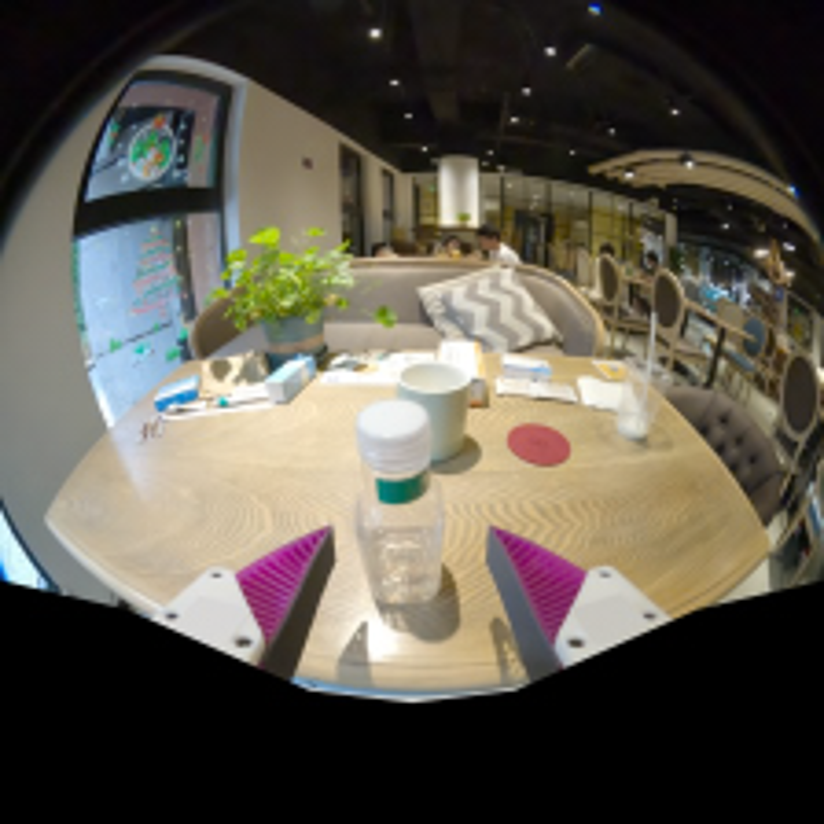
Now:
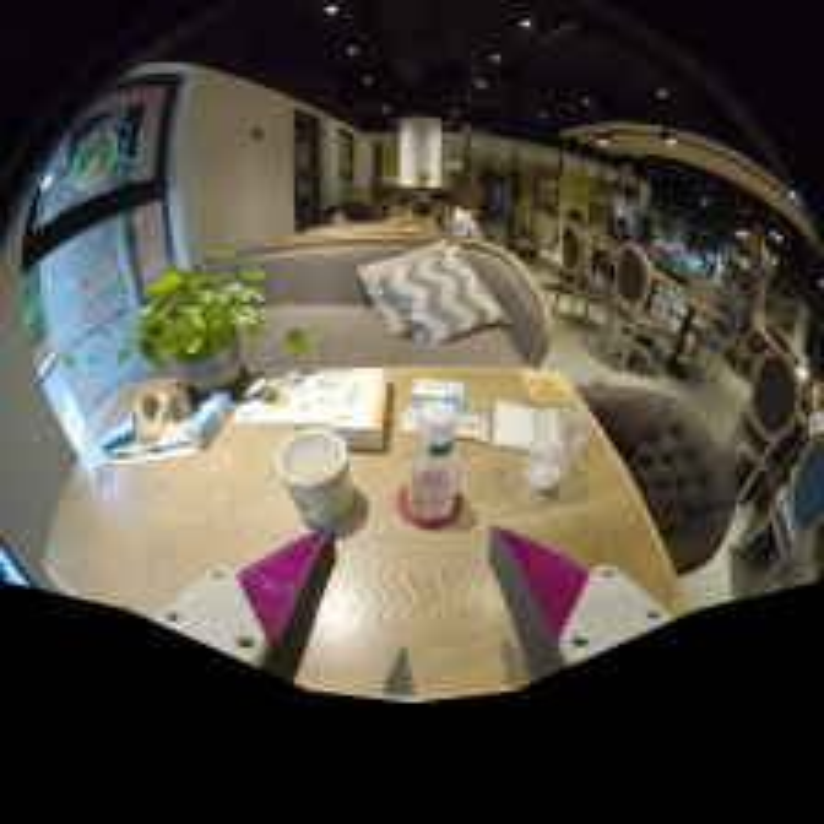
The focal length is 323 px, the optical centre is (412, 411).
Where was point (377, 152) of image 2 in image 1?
[416, 193]
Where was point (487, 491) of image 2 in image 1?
[588, 437]
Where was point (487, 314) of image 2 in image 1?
[542, 331]
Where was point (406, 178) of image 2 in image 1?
[447, 218]
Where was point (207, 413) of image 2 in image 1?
[292, 369]
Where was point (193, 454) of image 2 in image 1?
[270, 408]
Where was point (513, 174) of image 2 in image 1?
[546, 216]
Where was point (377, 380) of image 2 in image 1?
[471, 348]
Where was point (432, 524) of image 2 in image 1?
[547, 460]
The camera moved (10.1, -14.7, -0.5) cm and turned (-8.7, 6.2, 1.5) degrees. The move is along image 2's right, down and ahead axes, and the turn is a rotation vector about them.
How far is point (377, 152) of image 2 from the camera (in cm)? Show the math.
Match in image 1: (416, 193)
Lens distortion: too large to triangulate
Depth by eye ≈ 441.8 cm
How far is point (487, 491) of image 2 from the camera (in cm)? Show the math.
Match in image 1: (588, 437)
Lens distortion: too large to triangulate
Depth by eye ≈ 44.5 cm
